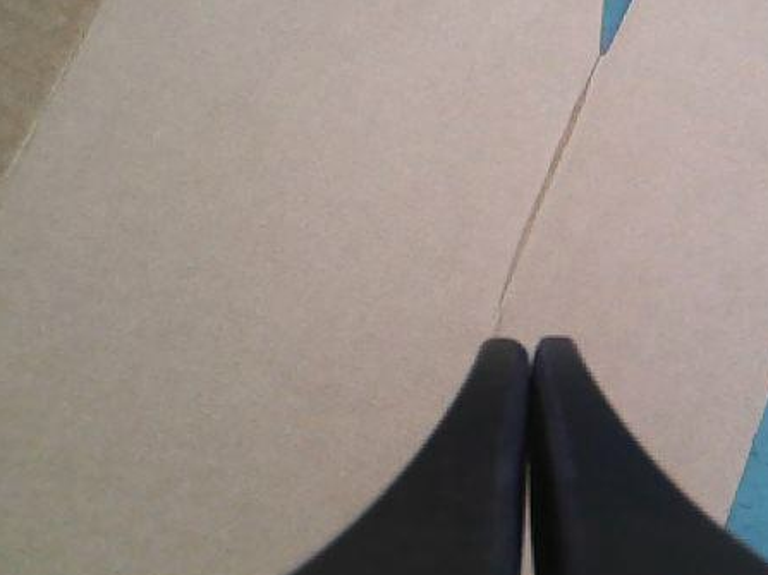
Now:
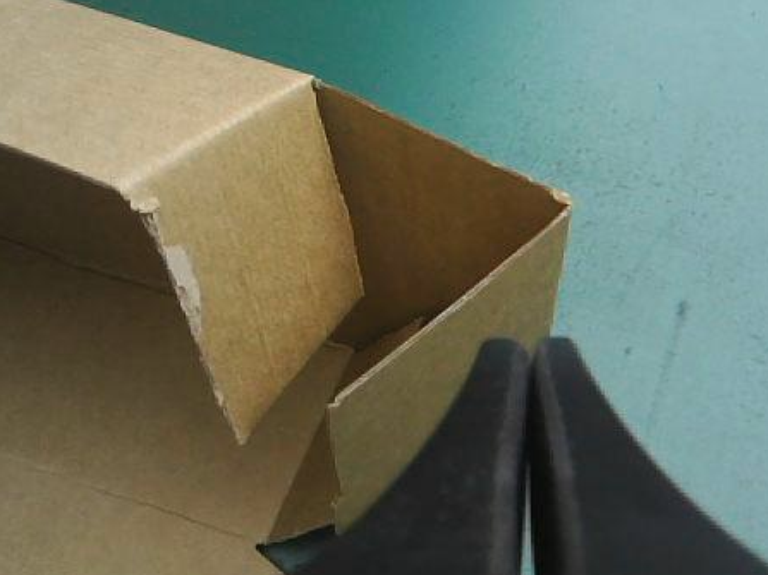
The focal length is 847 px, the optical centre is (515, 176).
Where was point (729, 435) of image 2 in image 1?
out of view
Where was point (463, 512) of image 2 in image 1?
on the gripper
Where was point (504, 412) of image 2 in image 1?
on the gripper
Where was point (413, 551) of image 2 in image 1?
on the gripper
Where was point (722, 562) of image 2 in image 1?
on the gripper
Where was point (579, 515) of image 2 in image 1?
on the gripper
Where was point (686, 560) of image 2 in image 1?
on the gripper
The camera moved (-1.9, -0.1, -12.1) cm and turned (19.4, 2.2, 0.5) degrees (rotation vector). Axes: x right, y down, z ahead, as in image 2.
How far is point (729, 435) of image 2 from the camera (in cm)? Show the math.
Match in image 1: out of view, so can't triangulate
Depth ≈ 41.4 cm
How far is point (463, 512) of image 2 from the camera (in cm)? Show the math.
Match in image 1: it moves with the camera, so can't triangulate
Depth ≈ 7.7 cm
